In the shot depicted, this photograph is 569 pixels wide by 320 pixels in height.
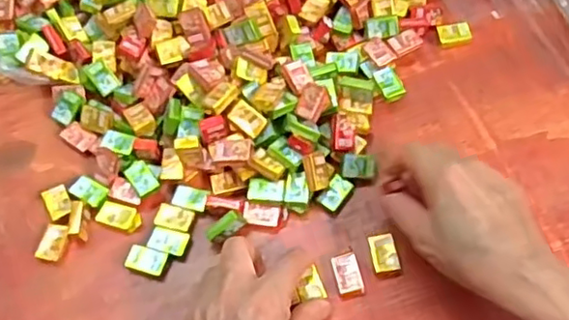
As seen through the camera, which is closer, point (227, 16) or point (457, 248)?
point (457, 248)

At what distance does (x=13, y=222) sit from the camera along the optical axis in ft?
1.466

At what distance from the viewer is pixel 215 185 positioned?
443 mm

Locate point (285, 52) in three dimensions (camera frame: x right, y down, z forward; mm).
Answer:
(1, -85, 490)

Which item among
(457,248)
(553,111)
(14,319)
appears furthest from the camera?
(553,111)

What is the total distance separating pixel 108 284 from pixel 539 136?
1.071 ft

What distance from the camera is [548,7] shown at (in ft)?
1.622

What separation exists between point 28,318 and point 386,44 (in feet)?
1.062

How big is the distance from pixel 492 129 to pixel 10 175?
362 mm

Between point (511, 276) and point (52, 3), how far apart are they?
400 millimetres

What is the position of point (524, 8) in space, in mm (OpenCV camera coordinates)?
(197, -125, 502)

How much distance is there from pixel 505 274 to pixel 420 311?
0.269ft

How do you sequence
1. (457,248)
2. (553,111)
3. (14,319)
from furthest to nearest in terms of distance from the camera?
1. (553,111)
2. (14,319)
3. (457,248)

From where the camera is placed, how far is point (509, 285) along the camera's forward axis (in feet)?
1.081

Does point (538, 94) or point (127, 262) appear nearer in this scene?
point (127, 262)

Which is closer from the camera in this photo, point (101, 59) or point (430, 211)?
point (430, 211)

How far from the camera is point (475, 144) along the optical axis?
0.457 m

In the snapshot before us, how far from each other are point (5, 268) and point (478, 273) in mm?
312

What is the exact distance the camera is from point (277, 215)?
1.413 feet

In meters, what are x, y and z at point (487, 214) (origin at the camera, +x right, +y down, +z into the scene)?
(0.116, 0.031, 0.350)

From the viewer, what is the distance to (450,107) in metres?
0.474

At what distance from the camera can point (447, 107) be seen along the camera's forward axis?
47.4 centimetres

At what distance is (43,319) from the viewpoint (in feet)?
1.343
